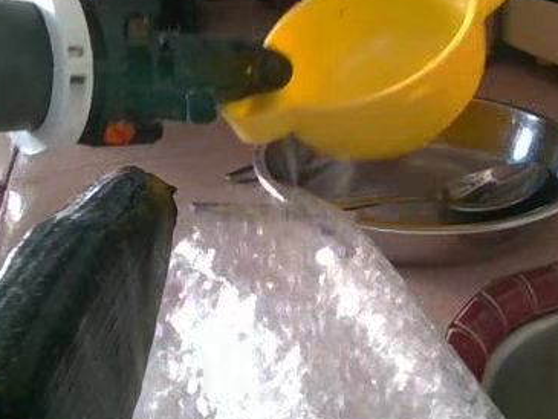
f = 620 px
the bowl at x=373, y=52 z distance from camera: 33.2 cm.
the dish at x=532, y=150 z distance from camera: 30.9 cm.
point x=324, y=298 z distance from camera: 17.7 cm.
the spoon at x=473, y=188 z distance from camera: 29.5 cm.
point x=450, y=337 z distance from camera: 23.0 cm.
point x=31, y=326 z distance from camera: 6.4 cm.
